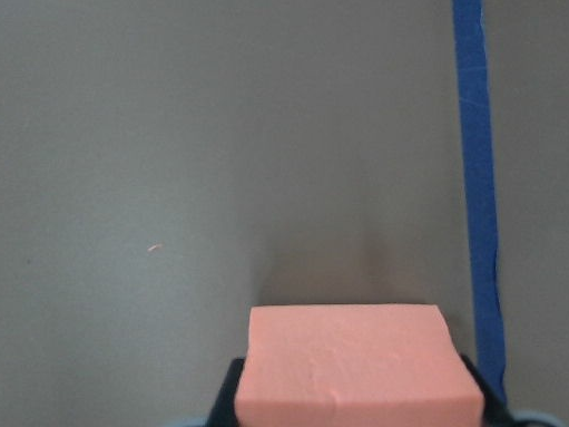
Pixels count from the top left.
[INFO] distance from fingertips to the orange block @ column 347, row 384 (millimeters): 36
